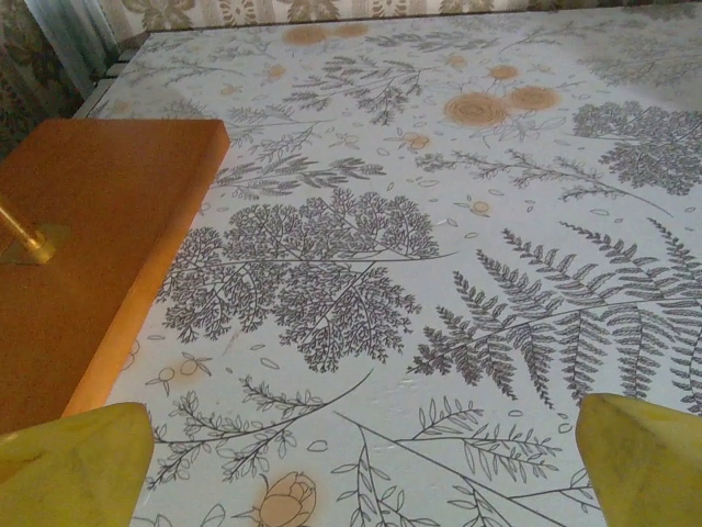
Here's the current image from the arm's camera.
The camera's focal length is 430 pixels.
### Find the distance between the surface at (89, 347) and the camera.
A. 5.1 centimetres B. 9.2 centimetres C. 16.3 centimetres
C. 16.3 centimetres

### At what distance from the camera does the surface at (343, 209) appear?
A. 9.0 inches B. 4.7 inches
A. 9.0 inches

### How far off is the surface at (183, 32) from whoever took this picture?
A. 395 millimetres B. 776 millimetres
A. 395 millimetres

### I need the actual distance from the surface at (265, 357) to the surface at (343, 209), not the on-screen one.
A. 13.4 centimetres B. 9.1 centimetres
B. 9.1 centimetres

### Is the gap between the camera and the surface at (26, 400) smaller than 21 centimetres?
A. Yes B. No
A. Yes

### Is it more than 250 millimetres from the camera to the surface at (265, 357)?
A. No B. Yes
A. No

